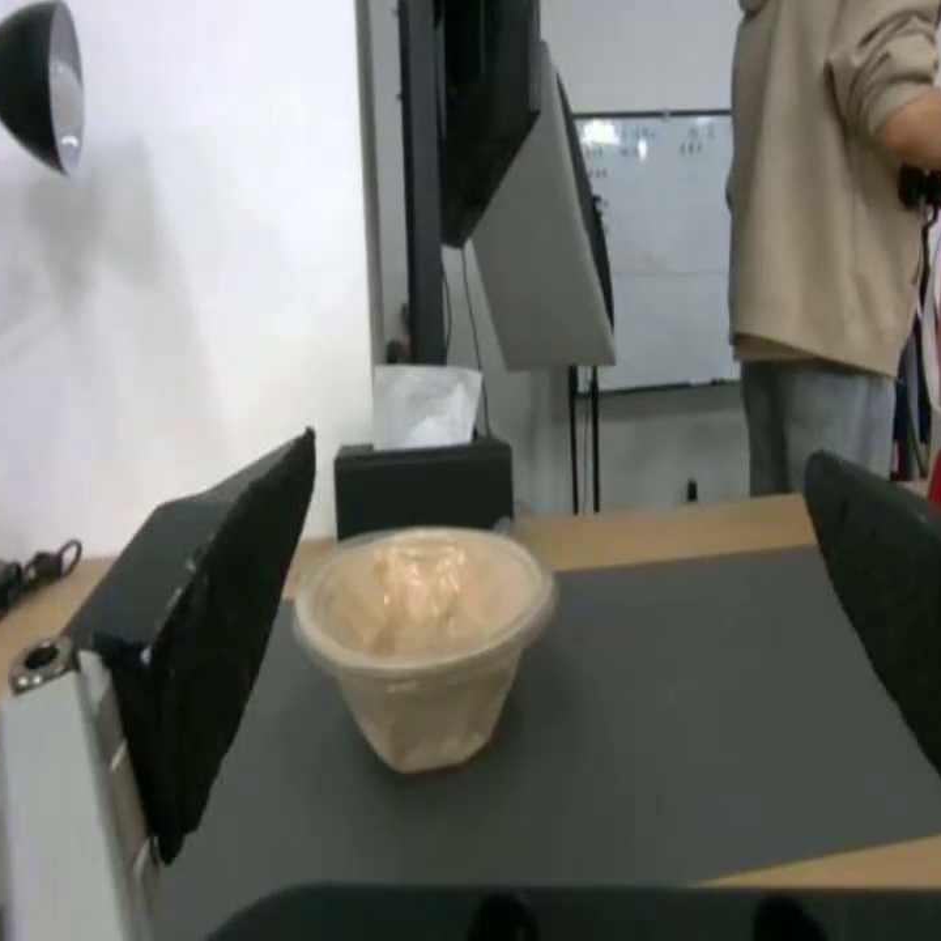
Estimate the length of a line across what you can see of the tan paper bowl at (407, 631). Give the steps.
True span ≈ 14.2 cm
Edge pixels: (303, 579), (511, 683)
Span in pixels = sqrt((511 - 303)^2 + (683 - 579)^2) = 233 px
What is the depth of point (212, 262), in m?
0.803
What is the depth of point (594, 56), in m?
3.041
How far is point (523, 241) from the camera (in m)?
1.953
